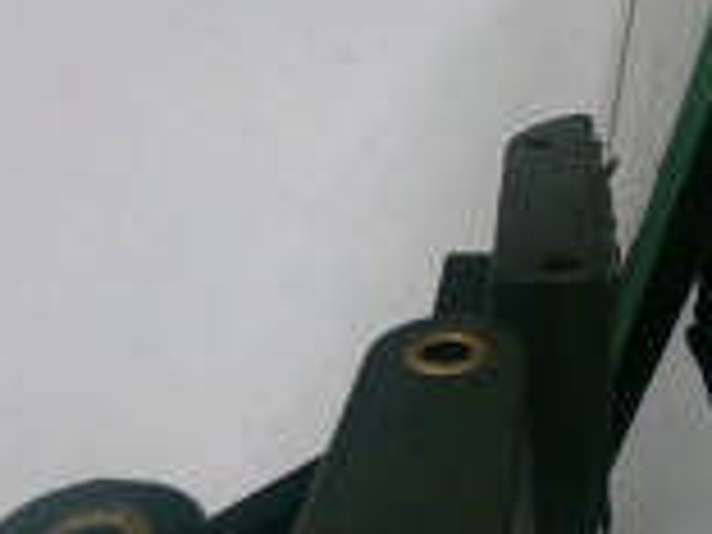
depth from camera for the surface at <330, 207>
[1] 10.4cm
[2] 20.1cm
2
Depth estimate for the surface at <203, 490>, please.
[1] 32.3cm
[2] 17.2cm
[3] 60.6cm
2
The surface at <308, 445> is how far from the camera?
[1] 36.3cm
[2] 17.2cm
2
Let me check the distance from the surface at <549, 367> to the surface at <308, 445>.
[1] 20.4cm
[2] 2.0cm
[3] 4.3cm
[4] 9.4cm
4
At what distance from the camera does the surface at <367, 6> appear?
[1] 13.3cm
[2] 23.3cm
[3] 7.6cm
2
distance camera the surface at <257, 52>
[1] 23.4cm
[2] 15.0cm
1
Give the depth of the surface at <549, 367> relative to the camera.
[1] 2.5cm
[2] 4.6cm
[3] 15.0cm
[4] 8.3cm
4
